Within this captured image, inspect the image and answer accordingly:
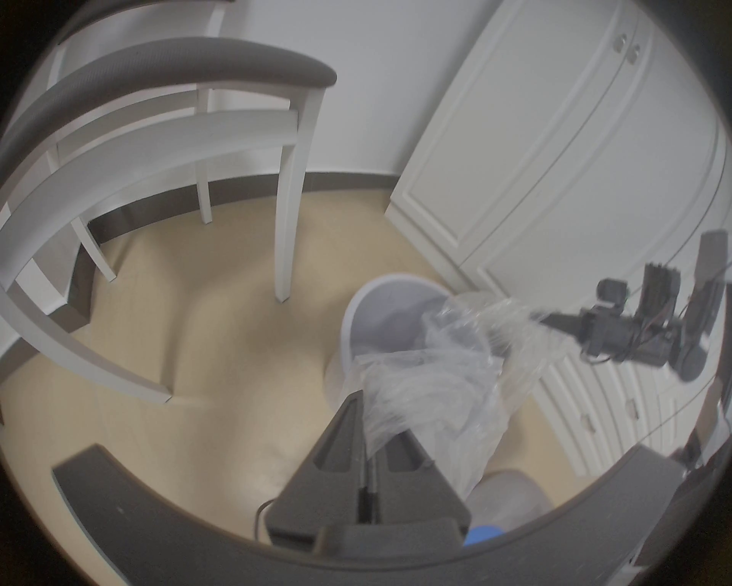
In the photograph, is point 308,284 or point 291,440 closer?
point 291,440

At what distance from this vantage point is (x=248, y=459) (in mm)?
250

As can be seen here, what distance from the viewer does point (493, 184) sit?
1.532ft

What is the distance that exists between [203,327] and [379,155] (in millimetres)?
940

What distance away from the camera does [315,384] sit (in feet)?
1.227

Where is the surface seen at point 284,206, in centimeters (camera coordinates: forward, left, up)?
(25.6, 11.6, 12.4)

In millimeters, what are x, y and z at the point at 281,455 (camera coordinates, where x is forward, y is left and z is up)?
(275, 152, -292)

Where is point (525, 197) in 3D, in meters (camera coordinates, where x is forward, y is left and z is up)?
(0.415, -0.437, 0.264)

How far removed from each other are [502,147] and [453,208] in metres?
0.247

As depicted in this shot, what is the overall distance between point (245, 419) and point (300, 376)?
0.135 m

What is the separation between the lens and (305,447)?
298 mm

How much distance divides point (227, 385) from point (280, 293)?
22.2 cm

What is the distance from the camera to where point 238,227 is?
523mm

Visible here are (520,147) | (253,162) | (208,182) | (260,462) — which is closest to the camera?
(260,462)

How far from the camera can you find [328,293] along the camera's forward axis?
514 millimetres

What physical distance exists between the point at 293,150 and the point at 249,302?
34.8 centimetres

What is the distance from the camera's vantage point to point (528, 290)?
0.495m

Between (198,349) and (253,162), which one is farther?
(253,162)

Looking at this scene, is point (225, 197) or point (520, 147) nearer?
point (520, 147)

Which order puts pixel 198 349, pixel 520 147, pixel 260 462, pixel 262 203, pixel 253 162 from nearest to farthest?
pixel 260 462
pixel 198 349
pixel 520 147
pixel 253 162
pixel 262 203

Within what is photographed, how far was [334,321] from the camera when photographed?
0.473 m

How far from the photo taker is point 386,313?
0.343m

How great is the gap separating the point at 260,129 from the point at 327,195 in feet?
2.298
